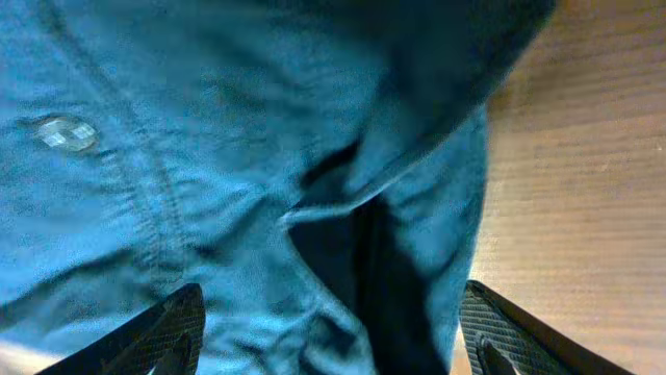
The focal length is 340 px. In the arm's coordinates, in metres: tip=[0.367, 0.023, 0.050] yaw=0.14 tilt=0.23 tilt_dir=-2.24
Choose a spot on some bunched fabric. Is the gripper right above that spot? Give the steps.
Bunched fabric: pixel (260, 178)
Where the gripper would land: (342, 246)
Error right in the image ~ -0.030 m
Error up in the image ~ 0.019 m
Image right, in the arm's axes = (cos(yaw), sin(yaw)) = (cos(0.14), sin(0.14)) = (0.990, 0.140)
Image up, in the arm's axes = (-sin(yaw), cos(yaw)) = (-0.140, 0.990)
Move = error right * image right + error up * image up = -0.030 * (0.990, 0.140) + 0.019 * (-0.140, 0.990) = (-0.032, 0.015) m
New position = tip + move = (0.367, 0.023) + (-0.032, 0.015) = (0.335, 0.038) m
Distance to move = sqrt((-0.032)**2 + 0.015**2) = 0.035 m
Lined up (within 0.02 m)? 0.035 >= 0.02, so no
